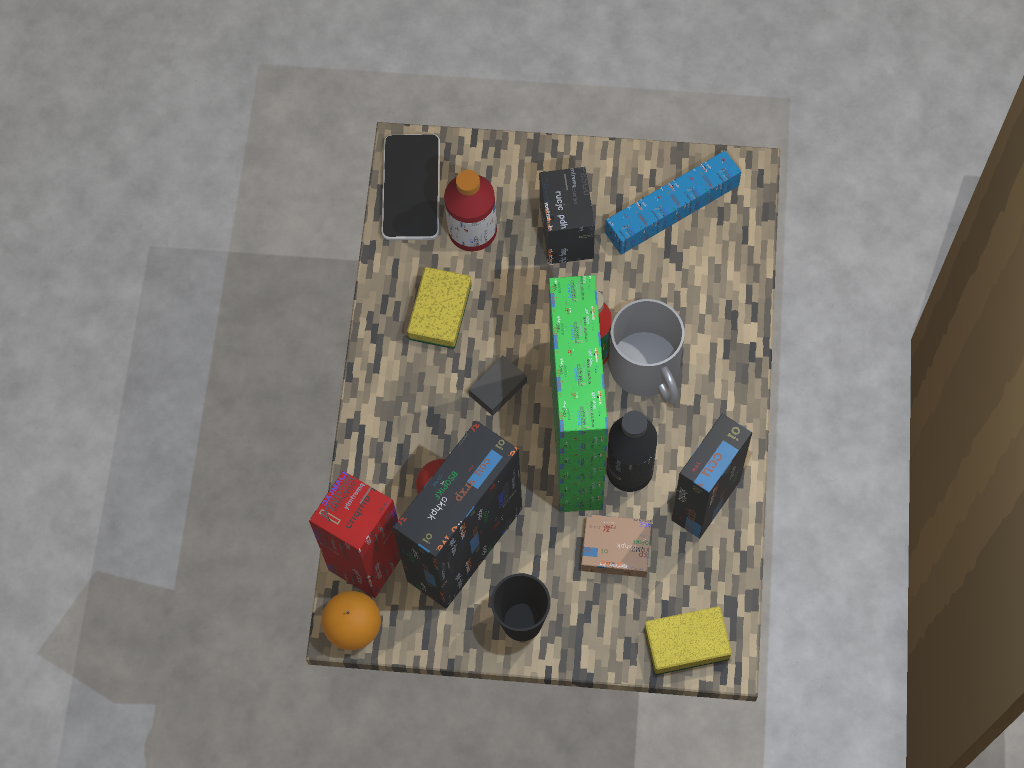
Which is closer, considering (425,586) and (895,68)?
(425,586)

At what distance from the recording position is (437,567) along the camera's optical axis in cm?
216.8

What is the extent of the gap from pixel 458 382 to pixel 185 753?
84.1 cm

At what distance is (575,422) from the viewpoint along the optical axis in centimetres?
211.5

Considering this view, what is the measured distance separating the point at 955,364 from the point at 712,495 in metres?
0.631

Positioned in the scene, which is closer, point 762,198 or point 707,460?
point 707,460

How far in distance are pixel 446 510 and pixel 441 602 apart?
20.8 centimetres

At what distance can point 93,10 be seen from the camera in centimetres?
340.5

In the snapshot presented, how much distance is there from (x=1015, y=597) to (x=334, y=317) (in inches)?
53.53

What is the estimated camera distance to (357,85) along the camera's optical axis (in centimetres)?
333.3

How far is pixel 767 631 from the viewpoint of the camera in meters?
2.947

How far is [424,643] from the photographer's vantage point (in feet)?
7.605

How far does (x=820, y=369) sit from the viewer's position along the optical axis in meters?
3.109

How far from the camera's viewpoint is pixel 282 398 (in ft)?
10.215

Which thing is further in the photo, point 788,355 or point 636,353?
point 788,355

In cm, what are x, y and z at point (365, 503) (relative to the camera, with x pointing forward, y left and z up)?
(217.6, 16.8, -13.7)

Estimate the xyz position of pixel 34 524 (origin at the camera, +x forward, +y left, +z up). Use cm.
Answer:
(304.2, 76.4, -22.5)
